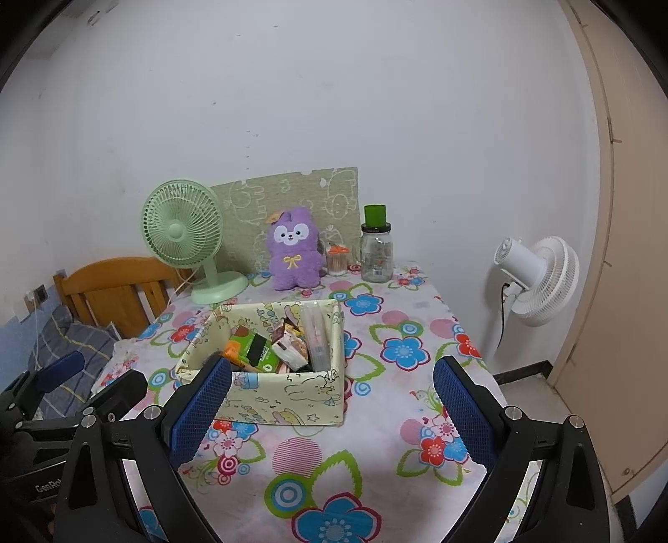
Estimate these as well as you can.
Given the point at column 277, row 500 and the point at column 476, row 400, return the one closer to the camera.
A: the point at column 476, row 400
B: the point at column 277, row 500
A
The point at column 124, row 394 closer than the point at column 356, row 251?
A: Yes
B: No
A
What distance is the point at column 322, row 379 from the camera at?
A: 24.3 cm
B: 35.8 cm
A
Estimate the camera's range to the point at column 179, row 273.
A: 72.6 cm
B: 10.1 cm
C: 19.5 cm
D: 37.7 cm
A
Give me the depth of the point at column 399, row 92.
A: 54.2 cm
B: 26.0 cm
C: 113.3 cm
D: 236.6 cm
A
